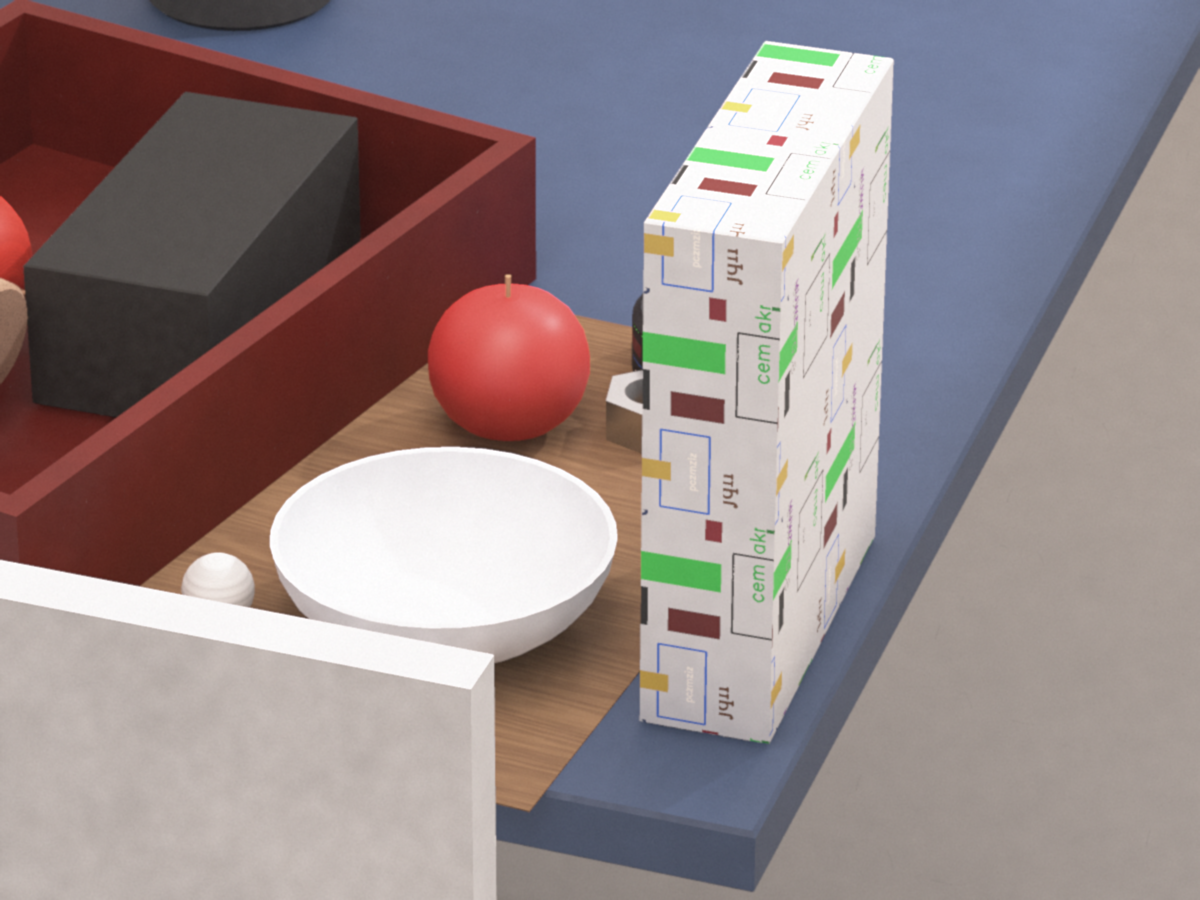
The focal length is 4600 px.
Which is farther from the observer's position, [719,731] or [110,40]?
[110,40]

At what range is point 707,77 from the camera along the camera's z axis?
7.795 ft

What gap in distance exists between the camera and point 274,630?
4.599ft

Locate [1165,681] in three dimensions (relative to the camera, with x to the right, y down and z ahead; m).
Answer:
(0.399, 0.164, 3.247)

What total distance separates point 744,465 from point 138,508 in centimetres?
29.0

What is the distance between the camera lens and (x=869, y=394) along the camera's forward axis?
1923 millimetres

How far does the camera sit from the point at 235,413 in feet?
6.481

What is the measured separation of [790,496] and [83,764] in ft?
1.464

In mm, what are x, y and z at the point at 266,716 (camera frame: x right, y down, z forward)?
(-102, 81, 1405)

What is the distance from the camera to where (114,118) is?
2.262 metres

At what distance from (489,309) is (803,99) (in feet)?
0.793

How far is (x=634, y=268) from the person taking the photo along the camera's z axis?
219.4 centimetres

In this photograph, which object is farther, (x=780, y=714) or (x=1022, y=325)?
(x=1022, y=325)

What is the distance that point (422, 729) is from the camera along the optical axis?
138.7 centimetres

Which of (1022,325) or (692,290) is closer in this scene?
(692,290)

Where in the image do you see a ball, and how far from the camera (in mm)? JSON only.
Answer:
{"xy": [219, 580], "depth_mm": 1899}

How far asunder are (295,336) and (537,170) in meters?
0.312

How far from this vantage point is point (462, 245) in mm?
2111
